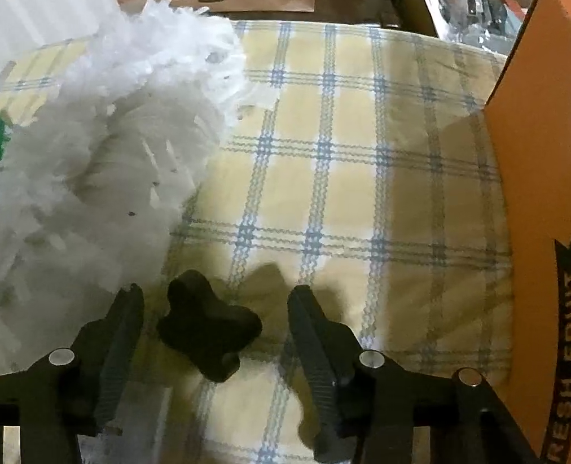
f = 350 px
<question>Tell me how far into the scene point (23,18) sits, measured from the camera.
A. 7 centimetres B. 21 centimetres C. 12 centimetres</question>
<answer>B</answer>
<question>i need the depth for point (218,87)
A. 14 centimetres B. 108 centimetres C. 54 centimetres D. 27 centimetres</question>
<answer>A</answer>
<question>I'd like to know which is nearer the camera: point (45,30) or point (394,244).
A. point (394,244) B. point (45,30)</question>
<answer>A</answer>
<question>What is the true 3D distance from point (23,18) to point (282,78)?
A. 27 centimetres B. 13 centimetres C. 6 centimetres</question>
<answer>A</answer>
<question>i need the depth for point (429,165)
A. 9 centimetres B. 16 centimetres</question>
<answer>B</answer>
